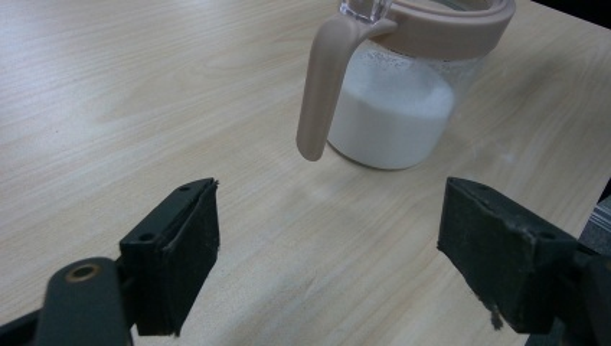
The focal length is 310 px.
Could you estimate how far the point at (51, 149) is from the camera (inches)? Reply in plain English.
Its depth is about 7.0 in.
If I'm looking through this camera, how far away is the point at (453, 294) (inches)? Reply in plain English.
I'd say 5.8 in.
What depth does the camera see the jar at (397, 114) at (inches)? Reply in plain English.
It's 6.5 in away.
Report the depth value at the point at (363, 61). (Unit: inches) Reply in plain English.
The camera is 5.8 in from the point at (363, 61).
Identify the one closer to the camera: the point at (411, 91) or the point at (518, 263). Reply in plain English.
The point at (518, 263) is the nearer one.
